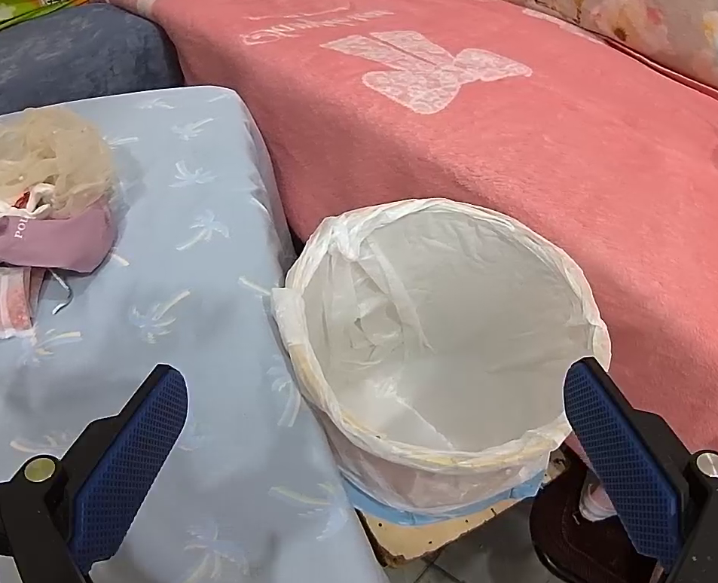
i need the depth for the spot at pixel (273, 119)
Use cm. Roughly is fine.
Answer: 58 centimeters
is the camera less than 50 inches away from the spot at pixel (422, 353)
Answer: yes
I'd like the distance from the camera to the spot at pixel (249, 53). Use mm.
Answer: 563 millimeters
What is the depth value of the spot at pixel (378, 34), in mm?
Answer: 624 millimeters
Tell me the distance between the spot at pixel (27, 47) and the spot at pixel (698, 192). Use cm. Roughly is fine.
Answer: 118 centimeters
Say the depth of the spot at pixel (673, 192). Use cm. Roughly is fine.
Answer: 43 centimeters
